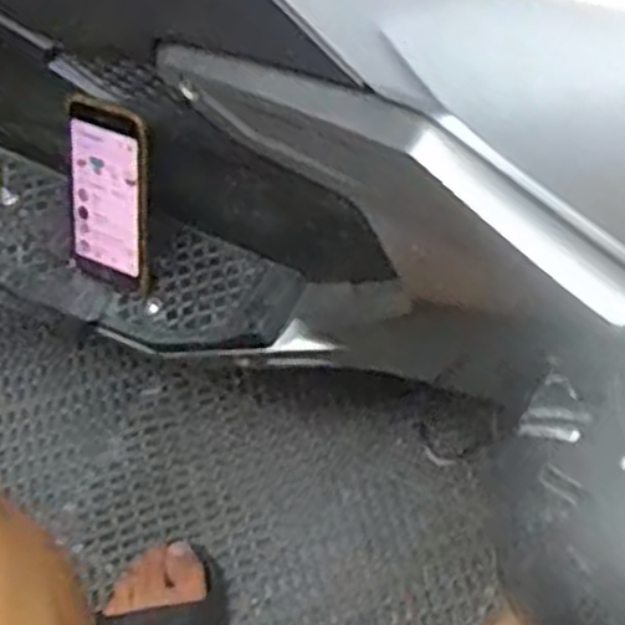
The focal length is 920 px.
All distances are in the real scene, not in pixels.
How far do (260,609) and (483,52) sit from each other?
622 millimetres

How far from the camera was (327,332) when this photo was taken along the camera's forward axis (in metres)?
0.634

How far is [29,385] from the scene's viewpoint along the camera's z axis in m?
0.963

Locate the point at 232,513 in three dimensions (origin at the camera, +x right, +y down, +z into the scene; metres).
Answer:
(-0.071, 0.187, 0.898)

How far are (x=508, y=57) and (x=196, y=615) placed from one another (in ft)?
1.957

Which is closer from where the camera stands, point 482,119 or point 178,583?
point 482,119

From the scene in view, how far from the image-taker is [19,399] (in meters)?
0.956

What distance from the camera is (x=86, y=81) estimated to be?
0.637m

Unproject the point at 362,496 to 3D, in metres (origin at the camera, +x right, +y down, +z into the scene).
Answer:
(0.050, 0.171, 0.881)

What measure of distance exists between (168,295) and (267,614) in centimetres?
33.6

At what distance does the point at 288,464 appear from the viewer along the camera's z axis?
0.910 metres

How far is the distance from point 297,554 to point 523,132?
1.907 ft

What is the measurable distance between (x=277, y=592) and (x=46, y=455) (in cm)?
26.0

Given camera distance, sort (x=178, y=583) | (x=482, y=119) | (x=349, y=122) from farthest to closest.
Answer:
(x=178, y=583)
(x=349, y=122)
(x=482, y=119)

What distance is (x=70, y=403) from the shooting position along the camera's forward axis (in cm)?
95.4

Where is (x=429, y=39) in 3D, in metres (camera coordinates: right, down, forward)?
(0.049, -0.114, 0.373)

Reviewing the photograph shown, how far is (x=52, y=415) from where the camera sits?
37.33 inches

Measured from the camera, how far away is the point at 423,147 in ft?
1.374

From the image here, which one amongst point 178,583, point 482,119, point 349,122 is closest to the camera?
point 482,119

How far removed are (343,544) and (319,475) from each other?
0.227 feet

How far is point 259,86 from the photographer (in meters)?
0.485

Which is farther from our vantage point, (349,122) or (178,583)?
(178,583)
